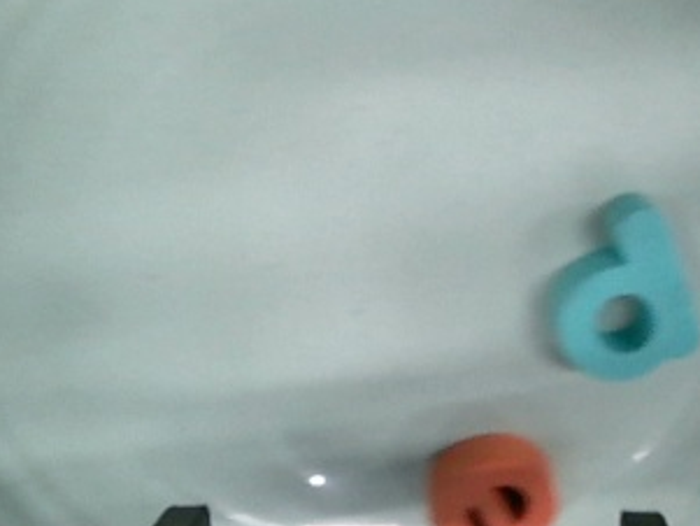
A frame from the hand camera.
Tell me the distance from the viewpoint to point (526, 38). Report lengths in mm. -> 139 mm.
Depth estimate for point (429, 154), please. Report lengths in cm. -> 14.9 cm.
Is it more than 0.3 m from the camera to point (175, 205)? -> No.
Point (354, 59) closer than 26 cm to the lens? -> Yes.
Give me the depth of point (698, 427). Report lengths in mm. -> 169 mm.
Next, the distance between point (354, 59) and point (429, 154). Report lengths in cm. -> 2.0 cm.
